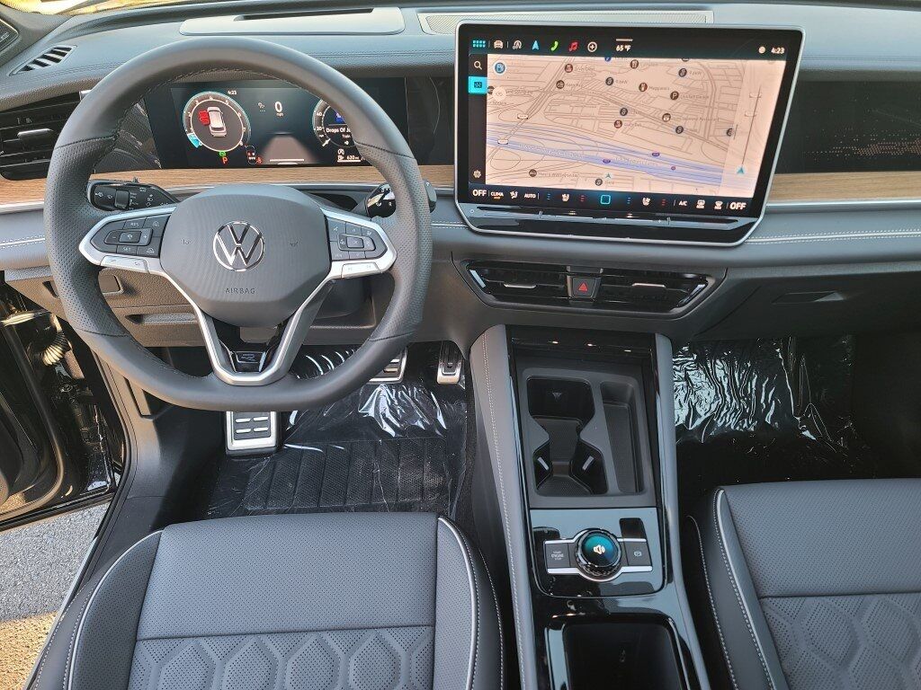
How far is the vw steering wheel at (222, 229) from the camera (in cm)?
65.5
